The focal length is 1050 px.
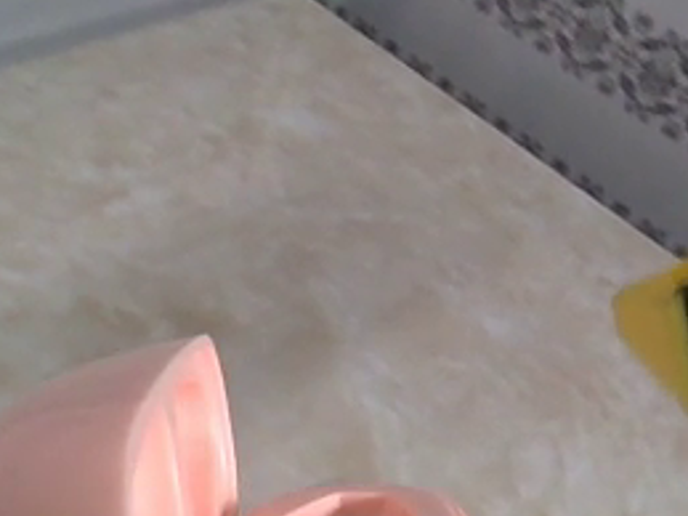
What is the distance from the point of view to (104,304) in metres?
0.525

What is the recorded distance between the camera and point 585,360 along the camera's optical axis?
615 millimetres

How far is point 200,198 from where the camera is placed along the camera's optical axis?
2.007 feet

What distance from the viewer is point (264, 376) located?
0.524 m

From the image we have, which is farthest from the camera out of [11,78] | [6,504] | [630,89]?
[630,89]

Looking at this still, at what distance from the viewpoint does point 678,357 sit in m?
0.246

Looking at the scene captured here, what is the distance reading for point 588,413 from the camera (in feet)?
1.904

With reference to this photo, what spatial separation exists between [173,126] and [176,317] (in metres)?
0.166

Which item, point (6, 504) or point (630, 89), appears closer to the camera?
point (6, 504)

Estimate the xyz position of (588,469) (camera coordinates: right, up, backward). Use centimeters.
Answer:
(12.9, -11.2, -54.7)

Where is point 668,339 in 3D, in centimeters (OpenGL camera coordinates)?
(7.7, -1.9, -24.6)

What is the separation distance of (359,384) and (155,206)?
158 mm

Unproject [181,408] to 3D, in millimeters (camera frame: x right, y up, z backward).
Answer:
(-13, -12, -82)

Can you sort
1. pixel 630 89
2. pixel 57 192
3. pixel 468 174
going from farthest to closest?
pixel 630 89, pixel 468 174, pixel 57 192

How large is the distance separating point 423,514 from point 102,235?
1.620 ft

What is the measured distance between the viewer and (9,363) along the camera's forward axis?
18.88 inches

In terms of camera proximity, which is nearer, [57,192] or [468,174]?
[57,192]

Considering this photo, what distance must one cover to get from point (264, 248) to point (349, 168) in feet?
0.364

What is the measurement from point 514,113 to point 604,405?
328 millimetres

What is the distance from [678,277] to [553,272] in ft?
1.392

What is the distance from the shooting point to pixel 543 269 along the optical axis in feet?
2.190

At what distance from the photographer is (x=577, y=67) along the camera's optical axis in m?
0.802
